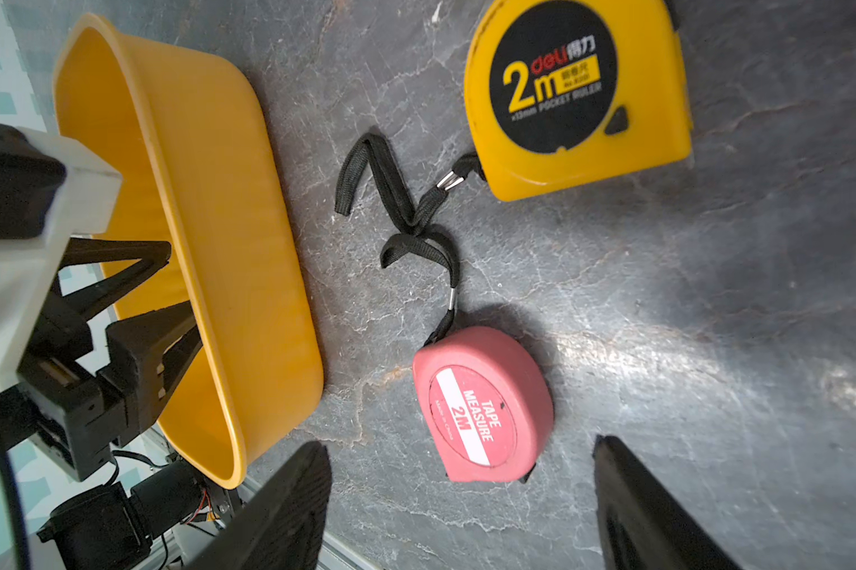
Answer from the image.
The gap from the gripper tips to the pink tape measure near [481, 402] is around 57 mm.
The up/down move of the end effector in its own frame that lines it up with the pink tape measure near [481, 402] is 29 mm down.
